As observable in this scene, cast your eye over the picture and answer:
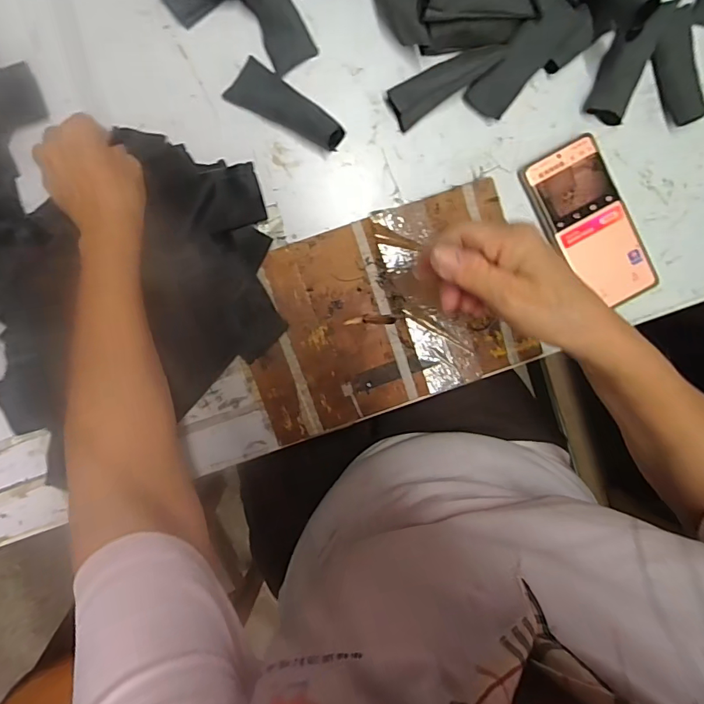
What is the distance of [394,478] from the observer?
0.430 metres

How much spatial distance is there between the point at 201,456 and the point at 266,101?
33.5 cm

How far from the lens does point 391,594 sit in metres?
0.268

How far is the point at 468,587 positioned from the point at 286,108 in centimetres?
39.6

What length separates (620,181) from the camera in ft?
1.462

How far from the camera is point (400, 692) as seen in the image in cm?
20.8

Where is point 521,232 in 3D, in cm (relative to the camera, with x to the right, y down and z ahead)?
(9.8, -6.9, 26.9)

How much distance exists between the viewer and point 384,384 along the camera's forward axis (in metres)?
0.444

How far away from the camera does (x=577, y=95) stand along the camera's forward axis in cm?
43.9

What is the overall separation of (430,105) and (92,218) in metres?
0.297

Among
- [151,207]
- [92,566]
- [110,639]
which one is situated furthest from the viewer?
[151,207]

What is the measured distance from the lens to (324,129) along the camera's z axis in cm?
40.3

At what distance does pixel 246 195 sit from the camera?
42.0 centimetres

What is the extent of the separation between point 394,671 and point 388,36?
0.488 m

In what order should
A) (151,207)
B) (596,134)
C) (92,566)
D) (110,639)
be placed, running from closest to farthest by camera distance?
(110,639) → (92,566) → (151,207) → (596,134)

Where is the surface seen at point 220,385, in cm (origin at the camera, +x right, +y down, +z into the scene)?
(-12.7, 3.2, 44.8)

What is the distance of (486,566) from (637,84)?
1.463ft

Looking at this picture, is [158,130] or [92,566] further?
[158,130]

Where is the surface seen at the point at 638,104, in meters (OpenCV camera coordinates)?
(0.267, -0.231, 0.433)

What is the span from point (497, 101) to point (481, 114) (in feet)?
0.054

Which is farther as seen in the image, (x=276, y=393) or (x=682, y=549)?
(x=276, y=393)

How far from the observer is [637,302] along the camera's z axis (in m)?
0.456

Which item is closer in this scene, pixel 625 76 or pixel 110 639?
pixel 110 639
